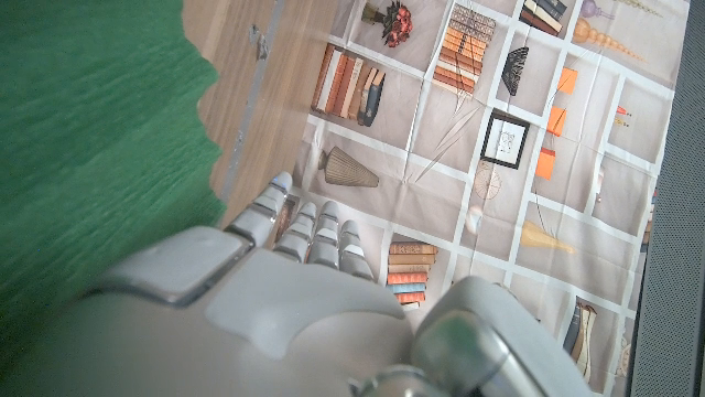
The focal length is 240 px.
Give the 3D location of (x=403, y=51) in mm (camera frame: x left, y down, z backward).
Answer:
(-104, -319, -544)

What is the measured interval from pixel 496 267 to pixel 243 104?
0.57 m

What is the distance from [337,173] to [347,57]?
0.23 metres

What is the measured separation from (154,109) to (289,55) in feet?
0.80

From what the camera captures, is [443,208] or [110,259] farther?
[443,208]

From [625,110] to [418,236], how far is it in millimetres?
581

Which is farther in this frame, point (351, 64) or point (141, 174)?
point (351, 64)

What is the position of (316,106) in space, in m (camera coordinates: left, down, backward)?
(0.085, -0.198, -0.522)

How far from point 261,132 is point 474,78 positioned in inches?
19.84

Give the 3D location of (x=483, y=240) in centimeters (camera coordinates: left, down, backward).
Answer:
(-28.5, 7.0, -55.2)

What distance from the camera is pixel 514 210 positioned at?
0.56 meters

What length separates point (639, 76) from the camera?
59.4cm

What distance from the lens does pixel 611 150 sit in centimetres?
58.5

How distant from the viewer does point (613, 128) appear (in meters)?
0.59

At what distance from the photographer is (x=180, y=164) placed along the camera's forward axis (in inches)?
5.85

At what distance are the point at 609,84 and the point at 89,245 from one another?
91.3 centimetres

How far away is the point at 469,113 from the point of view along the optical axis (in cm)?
55.5

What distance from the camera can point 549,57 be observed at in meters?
0.58

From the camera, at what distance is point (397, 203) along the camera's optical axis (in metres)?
0.54

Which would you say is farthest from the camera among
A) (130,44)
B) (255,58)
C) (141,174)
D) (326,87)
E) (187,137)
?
(326,87)

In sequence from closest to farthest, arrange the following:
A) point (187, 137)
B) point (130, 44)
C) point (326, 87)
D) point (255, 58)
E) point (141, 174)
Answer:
point (130, 44)
point (141, 174)
point (187, 137)
point (255, 58)
point (326, 87)

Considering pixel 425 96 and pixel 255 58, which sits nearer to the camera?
pixel 255 58

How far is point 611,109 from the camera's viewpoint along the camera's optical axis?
58.7cm
